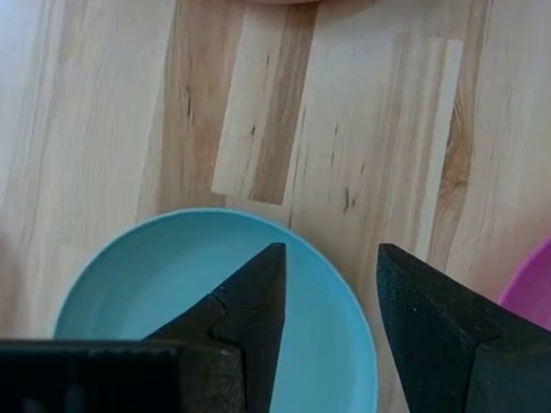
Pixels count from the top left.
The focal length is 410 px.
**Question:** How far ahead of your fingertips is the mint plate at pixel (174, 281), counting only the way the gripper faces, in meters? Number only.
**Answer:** 0.113

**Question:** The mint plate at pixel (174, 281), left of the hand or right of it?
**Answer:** left

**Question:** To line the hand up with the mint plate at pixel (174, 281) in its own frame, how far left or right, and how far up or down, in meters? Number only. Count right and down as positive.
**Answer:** (-0.086, 0.078)

